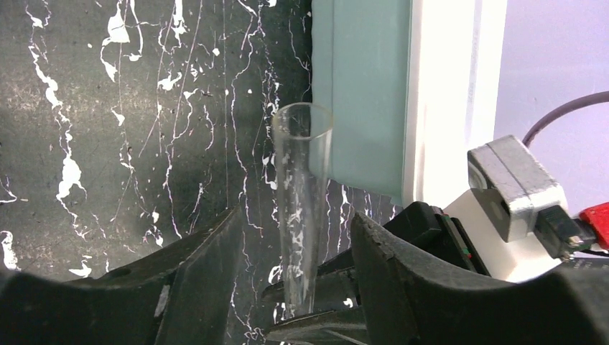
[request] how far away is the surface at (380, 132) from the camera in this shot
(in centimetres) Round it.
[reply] 29 cm from the camera.
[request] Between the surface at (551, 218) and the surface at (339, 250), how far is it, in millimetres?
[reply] 337 mm or so.
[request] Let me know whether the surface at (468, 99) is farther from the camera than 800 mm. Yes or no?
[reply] No.
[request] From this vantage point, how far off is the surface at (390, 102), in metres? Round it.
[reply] Its depth is about 0.28 m.
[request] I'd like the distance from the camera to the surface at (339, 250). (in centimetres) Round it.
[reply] 46 cm, roughly.
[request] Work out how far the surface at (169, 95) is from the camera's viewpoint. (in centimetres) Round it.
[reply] Somewhere near 25 cm.
